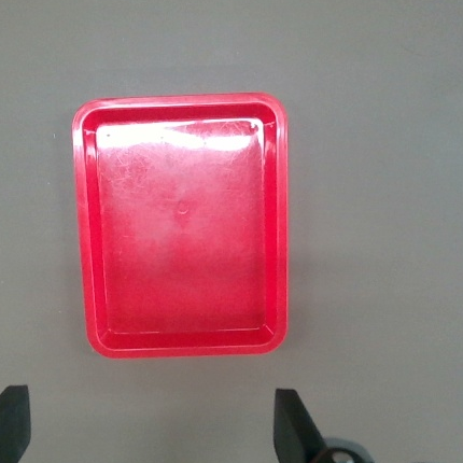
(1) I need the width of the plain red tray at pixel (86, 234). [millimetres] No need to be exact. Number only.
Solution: 267
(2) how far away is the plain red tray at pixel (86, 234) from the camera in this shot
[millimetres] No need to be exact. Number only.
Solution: 532
